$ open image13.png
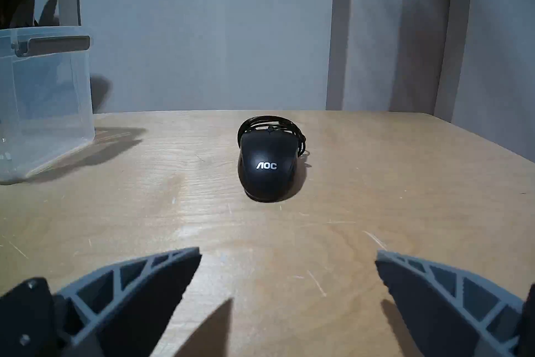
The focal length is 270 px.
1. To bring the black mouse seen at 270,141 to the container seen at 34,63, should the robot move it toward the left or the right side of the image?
left
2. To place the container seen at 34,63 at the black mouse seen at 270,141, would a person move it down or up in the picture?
down
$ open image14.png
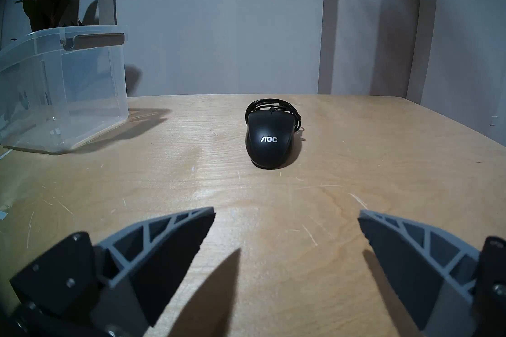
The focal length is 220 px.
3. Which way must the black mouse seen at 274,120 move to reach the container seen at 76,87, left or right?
left
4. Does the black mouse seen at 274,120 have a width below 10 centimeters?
yes
